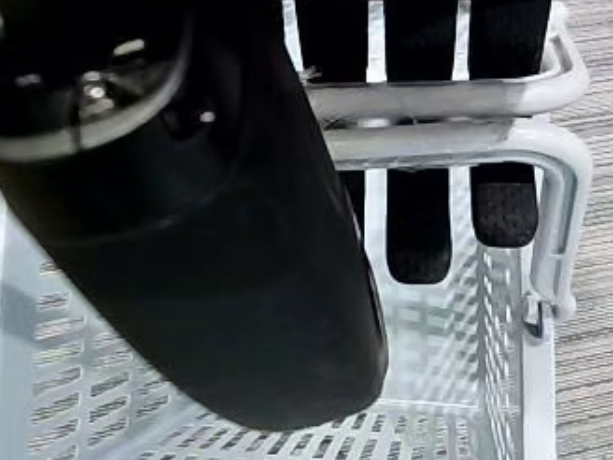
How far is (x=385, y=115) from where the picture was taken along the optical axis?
0.105 meters

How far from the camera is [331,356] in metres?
0.095

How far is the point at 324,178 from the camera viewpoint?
0.077 metres

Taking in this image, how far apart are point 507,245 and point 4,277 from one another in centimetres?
22.7

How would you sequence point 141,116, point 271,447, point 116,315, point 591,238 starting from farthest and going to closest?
1. point 591,238
2. point 271,447
3. point 116,315
4. point 141,116

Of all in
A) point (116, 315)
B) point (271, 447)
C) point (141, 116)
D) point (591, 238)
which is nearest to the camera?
point (141, 116)

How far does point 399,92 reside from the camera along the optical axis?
104 mm

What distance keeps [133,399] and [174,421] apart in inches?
1.35

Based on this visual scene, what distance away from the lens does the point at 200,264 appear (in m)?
0.070

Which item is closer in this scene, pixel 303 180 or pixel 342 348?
pixel 303 180

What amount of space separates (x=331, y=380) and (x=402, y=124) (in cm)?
4.8

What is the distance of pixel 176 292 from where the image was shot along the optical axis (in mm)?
73

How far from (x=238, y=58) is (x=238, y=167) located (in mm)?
12

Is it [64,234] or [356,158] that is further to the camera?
[356,158]

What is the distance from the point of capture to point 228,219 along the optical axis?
67mm

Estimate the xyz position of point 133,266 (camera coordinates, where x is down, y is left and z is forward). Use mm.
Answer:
(4, 19, 69)

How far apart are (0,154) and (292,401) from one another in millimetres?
62

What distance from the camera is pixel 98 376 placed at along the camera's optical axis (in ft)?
1.066

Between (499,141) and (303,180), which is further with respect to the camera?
(499,141)

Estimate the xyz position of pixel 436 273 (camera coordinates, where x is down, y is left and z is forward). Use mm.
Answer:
(10, -30, 131)

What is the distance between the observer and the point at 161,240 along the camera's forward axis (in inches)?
2.60

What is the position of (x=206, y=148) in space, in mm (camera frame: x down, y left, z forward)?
(-9, 10, 61)

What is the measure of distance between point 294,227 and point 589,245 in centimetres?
68.4
